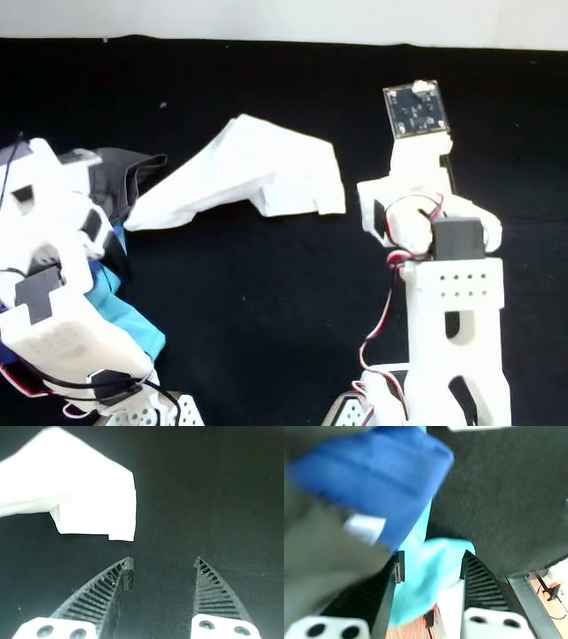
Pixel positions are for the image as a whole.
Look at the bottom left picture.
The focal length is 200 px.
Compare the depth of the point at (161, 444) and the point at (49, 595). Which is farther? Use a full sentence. In terms of distance to the camera, between the point at (161, 444) and the point at (49, 595) the larger belongs to the point at (161, 444).
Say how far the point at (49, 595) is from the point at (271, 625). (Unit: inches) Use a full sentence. The distance separating the point at (49, 595) and the point at (271, 625) is roughly 11.4 in.
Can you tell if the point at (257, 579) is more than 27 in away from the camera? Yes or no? no
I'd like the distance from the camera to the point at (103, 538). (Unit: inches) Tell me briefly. The point at (103, 538) is at a depth of 10.7 in.
